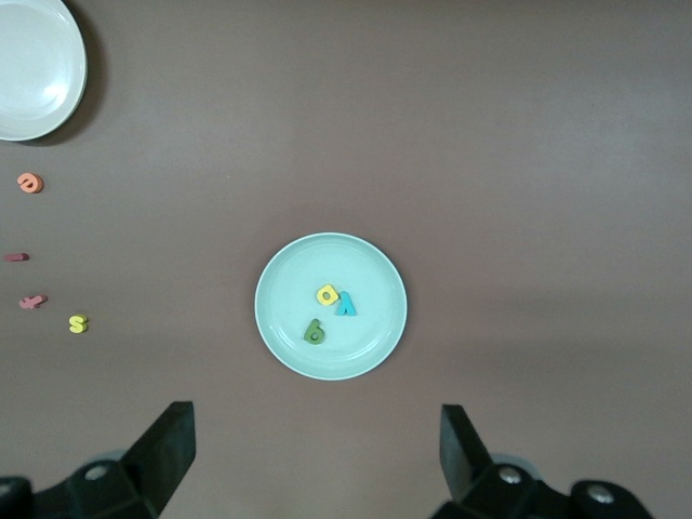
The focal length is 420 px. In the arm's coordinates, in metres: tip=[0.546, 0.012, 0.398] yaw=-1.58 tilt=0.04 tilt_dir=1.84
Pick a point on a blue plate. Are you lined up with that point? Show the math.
Blue plate: at (344, 262)
Spot straight below the gripper: (350, 268)
Offset right in the image ≈ -0.007 m
Offset up in the image ≈ 0.008 m
Image right, in the arm's axes = (cos(yaw), sin(yaw)) = (cos(-1.58), sin(-1.58)) = (-0.009, -1.000)
Image up, in the arm's axes = (-sin(yaw), cos(yaw)) = (1.000, -0.009)
Move = offset right × image right + offset up × image up = -0.007 × (-0.009, -1.000) + 0.008 × (1.000, -0.009) = (0.008, 0.007) m
New position = tip + move = (0.546, 0.012) + (0.008, 0.007) = (0.554, 0.019) m
Length of the move = √(0.008² + 0.007²) = 0.011 m
Lined up (within 0.02 m)? 0.011 < 0.02, so yes
